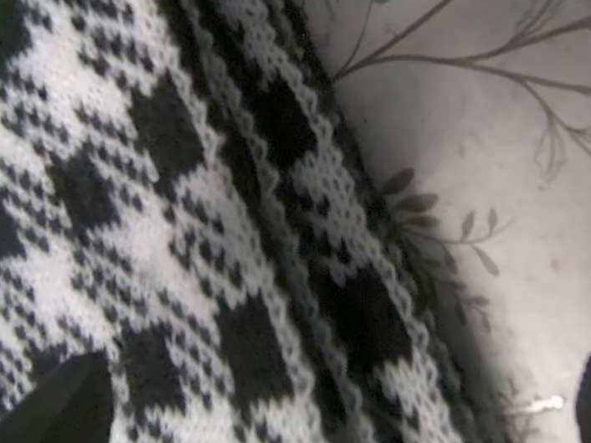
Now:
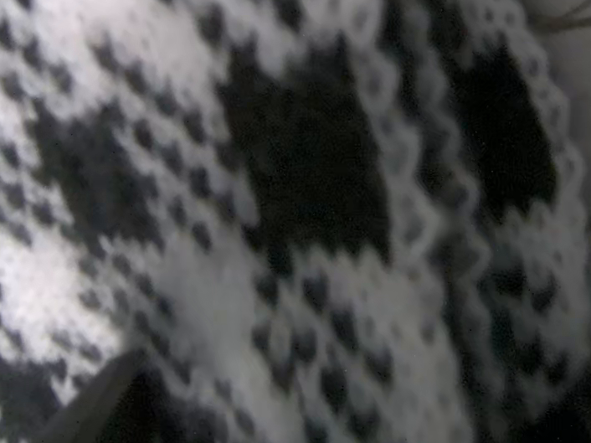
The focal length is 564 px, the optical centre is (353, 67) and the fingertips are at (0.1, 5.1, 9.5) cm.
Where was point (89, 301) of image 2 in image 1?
[77, 284]
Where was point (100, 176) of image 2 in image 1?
[84, 186]
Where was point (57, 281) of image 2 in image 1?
[61, 274]
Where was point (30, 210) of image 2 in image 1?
[48, 225]
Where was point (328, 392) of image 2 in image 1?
[204, 254]
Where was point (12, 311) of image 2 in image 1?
[40, 308]
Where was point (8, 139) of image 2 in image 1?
[37, 180]
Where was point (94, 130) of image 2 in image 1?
[79, 159]
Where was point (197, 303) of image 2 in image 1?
[140, 246]
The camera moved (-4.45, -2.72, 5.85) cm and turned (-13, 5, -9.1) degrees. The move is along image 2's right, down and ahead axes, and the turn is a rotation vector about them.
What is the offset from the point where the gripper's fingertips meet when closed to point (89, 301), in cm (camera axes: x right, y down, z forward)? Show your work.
Same point in image 1: (77, 284)
Lens distortion: small
Without the rotation = (77, 284) rotated by (13, -5, 9.1) degrees = (8, 105)
Shift in y = 105 − 301 = -196 px
Pixels from centre = 105 − 67 = 38 px
Depth = (focal length × move down − pixels from centre × move ahead) ÷ shift = (564 × (-2.72) − 38 × 5.85) ÷ (-196) = (-1534.08 − 222.3) ÷ (-196) = -1756.38 ÷ (-196) = 9.0 cm
Right of the camera ≈ -4.2 cm
Down from the camera ≈ 3.5 cm
Offset = (right, down, depth) − fingertips = (-4.2, 3.5, 9.0) − (0.1, 5.1, 9.5) = (-4.3, -1.6, -0.5) cm
Is that point where the fingertips would close? maybe
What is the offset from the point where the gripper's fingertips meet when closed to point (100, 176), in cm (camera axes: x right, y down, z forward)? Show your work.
Same point in image 1: (84, 186)
Lens distortion: small
Without the rotation = (84, 186) rotated by (13, -5, 9.1) degrees = (19, 10)
Shift in y = 10 − 176 = -166 px
Pixels from centre = 10 − 67 = -57 px
Depth = (focal length × move down − pixels from centre × move ahead) ÷ shift = (564 × (-2.72) − (-57) × 5.85) ÷ (-166) = (-1534.08 − (-333.45)) ÷ (-166) = -1200.63 ÷ (-166) = 7.2 cm
Right of the camera = (x − centre x) × depth ÷ focal length = (100 − 353) × 7.2 ÷ 564 = -3.2 cm
Down from the camera = (y − centre y) × depth ÷ focal length = (176 − 67) × 7.2 ÷ 564 = 1.4 cm
Offset = (right, down, depth) − fingertips = (-3.2, 1.4, 7.2) − (0.1, 5.1, 9.5) = (-3.3, -3.7, -2.3) cm
Is that point where the fingertips would close? no
